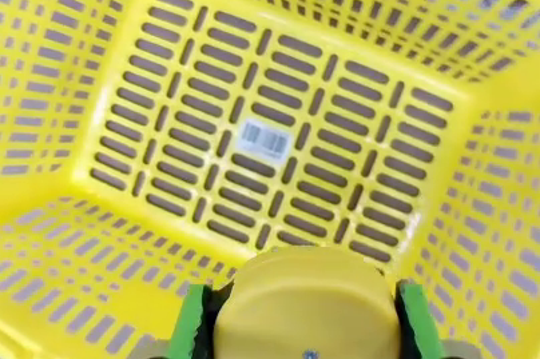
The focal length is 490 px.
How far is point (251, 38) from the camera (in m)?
0.359
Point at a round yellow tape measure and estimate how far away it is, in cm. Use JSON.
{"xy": [302, 322], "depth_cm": 12.0}
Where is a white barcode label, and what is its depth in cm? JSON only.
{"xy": [265, 135], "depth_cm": 36.2}
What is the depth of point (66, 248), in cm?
28.4
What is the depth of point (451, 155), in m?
0.354
